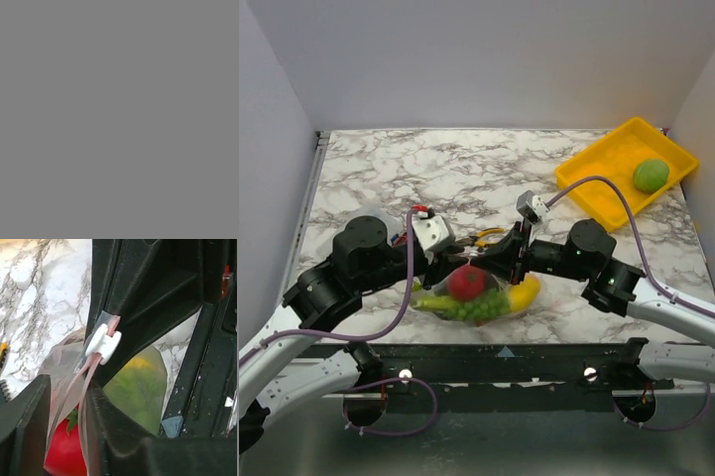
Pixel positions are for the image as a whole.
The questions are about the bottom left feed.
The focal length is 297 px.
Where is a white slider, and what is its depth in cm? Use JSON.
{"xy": [104, 345], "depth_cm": 14.3}
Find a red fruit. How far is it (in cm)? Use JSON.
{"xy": [65, 455], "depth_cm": 22.8}
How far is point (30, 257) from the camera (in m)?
0.582
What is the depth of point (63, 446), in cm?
22.9
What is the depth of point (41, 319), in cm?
52.1
